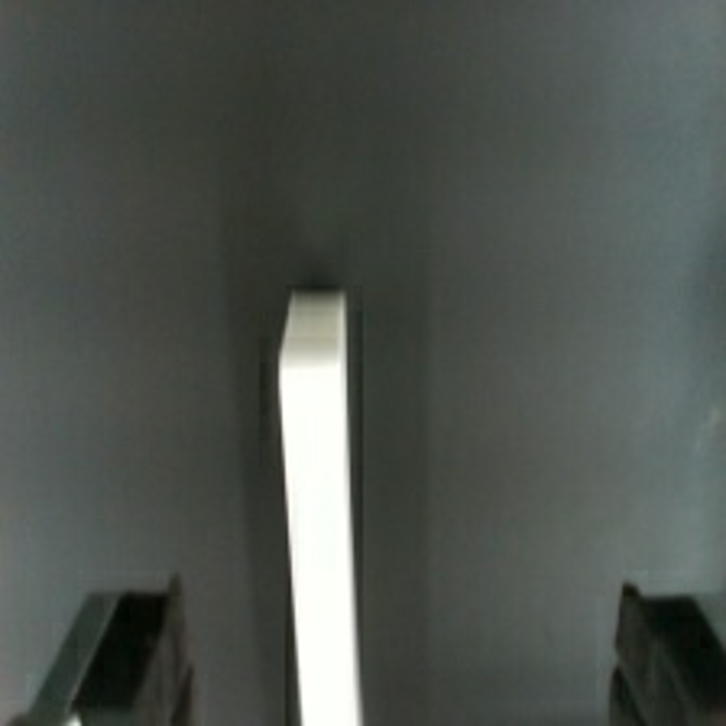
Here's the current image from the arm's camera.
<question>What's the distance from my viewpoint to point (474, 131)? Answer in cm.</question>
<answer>17.9 centimetres</answer>
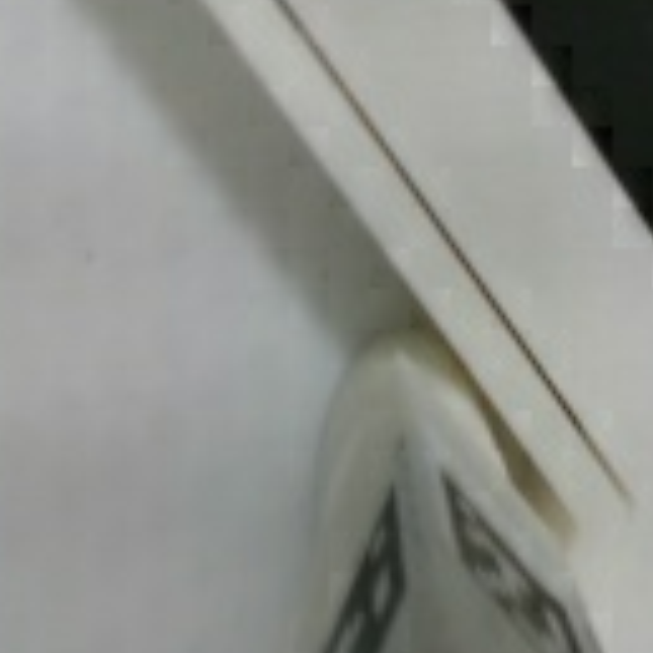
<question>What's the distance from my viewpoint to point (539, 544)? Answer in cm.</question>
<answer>11.5 centimetres</answer>
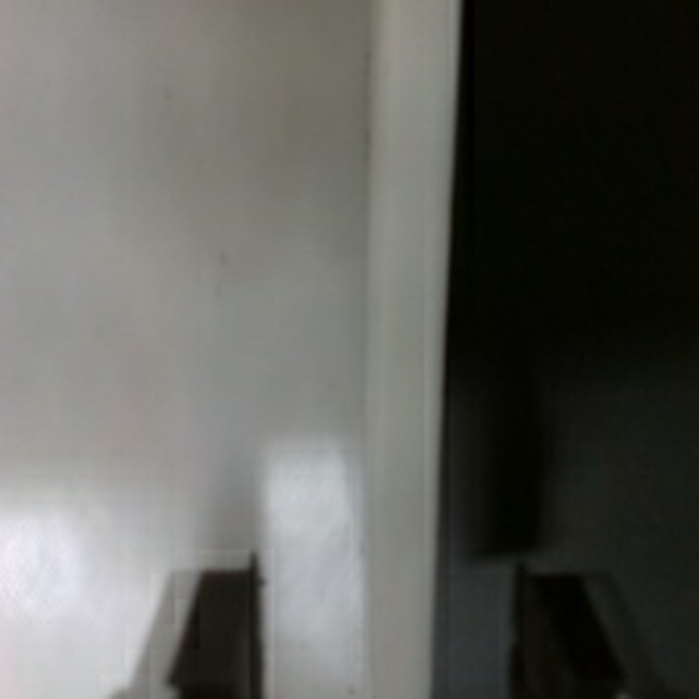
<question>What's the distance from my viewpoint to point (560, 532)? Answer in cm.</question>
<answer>9.8 centimetres</answer>
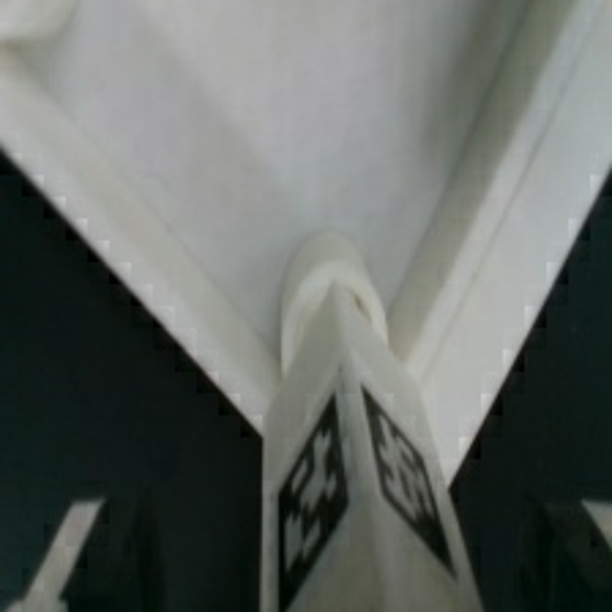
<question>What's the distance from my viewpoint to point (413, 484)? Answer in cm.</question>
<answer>8.7 centimetres</answer>
